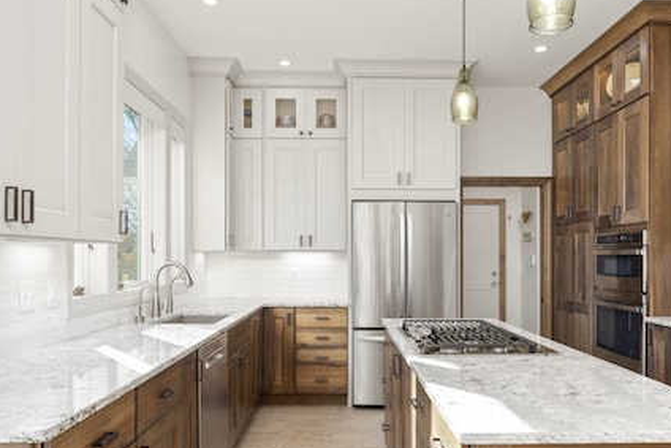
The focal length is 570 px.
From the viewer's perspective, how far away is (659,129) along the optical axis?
146 inches

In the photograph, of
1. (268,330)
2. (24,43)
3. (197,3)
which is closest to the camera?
(24,43)

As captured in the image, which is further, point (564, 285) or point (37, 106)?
point (564, 285)

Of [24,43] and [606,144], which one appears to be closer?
[24,43]

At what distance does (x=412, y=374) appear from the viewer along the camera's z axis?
7.40 feet

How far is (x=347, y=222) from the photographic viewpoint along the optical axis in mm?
4875

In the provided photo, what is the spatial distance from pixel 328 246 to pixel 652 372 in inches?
108

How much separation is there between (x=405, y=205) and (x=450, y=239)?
47 cm

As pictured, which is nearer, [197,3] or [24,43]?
[24,43]

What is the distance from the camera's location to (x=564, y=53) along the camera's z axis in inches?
181

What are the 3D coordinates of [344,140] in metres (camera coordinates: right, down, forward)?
(0.08, -0.75, 5.23)

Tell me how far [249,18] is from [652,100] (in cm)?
272

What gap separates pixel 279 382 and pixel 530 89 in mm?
3569

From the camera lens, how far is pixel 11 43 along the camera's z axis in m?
1.63

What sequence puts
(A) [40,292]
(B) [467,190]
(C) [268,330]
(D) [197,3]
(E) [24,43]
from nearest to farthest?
(E) [24,43] → (A) [40,292] → (D) [197,3] → (C) [268,330] → (B) [467,190]

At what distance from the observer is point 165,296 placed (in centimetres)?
404

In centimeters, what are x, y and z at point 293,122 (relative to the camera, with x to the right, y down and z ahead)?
(-38, -91, 530)

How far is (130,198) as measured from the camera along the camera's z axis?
153 inches

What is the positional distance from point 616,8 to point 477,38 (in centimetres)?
94

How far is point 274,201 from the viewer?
521cm

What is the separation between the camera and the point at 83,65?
6.74 ft

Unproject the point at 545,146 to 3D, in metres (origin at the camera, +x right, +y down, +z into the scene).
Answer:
(1.99, -0.73, 5.45)

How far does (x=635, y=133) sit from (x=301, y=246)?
9.15ft
